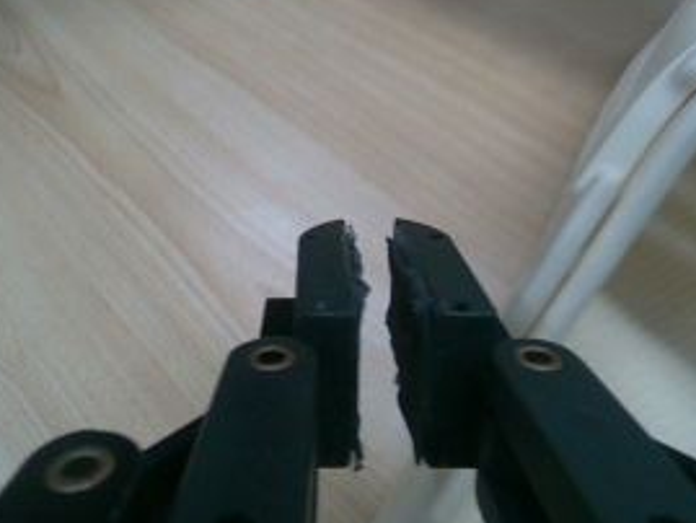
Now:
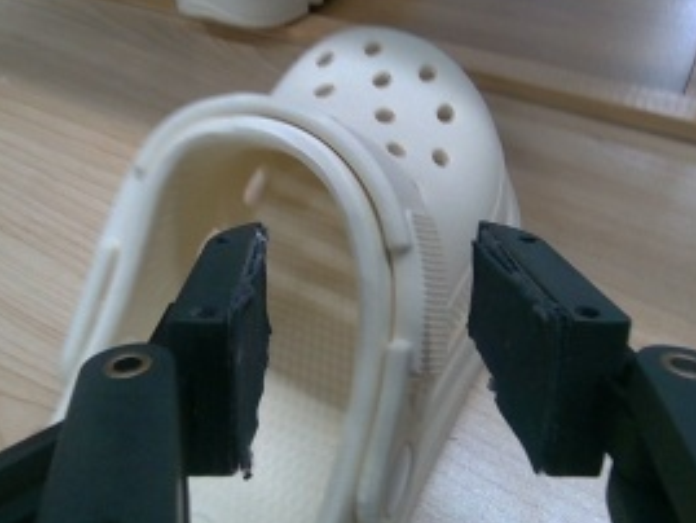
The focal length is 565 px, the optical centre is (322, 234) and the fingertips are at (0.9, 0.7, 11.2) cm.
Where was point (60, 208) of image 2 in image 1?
[330, 88]
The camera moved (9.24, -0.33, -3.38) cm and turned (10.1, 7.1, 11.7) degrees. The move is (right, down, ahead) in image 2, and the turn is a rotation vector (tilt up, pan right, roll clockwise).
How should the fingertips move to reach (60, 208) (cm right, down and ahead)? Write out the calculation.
Same point in image 1: (330, 88)
Lens distortion: small
Corrected for the turn = (330, 88) rotated by (-10.1, -7.1, -11.7) degrees = (242, 198)
Shift in x = 242 - 60 = 182 px
Pixels from centre = 242 - 322 = -80 px
Depth = (focal length · move right - pixels from centre · move ahead) / shift = (565 · 9.24 - (-80) · (-3.38)) / 182 = (5220.6 - 270.4) / 182 = 4950.2 / 182 = 27.2 cm
Right of the camera = (x - centre x) · depth / focal length = (60 - 322) · 27.2 / 565 = -12.6 cm
Down from the camera = (y - centre y) · depth / focal length = (208 - 234) · 27.2 / 565 = -1.3 cm
From the fingertips = (right, down, depth) - fingertips = (-12.6, -1.3, 27.2) - (0.9, 0.7, 11.2) = (-13.5, -2.0, 16.0) cm
Between the fingers? no
